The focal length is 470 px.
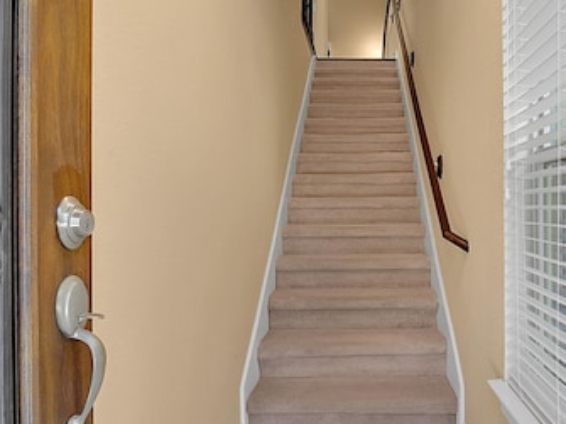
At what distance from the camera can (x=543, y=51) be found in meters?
1.20

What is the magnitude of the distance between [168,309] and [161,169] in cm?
41

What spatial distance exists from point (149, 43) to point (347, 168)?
2633mm

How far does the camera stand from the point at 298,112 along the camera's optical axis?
13.4ft

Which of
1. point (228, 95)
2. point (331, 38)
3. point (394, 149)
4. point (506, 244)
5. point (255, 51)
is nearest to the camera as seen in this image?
point (506, 244)

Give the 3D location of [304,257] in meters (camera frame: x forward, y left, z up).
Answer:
(3.09, -0.17, -0.30)

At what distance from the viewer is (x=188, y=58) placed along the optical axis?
1.65 metres

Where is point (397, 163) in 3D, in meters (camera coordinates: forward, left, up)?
(3.75, -0.97, 0.41)

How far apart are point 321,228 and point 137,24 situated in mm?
2195

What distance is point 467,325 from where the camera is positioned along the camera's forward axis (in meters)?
2.04

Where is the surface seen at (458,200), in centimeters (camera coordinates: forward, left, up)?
(218, -87, 6)

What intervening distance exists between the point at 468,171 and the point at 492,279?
55 centimetres

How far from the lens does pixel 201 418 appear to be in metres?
1.74

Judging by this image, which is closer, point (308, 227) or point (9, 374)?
point (9, 374)

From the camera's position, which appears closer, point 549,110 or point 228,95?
point 549,110

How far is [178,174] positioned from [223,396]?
3.26 feet

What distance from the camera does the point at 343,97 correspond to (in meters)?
4.77

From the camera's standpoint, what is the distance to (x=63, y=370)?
684mm

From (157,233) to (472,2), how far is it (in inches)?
62.3

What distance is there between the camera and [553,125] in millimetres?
1171

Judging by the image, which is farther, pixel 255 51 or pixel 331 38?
pixel 331 38

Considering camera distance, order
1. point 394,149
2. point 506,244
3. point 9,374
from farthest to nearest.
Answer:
point 394,149, point 506,244, point 9,374

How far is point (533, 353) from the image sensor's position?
4.26 ft
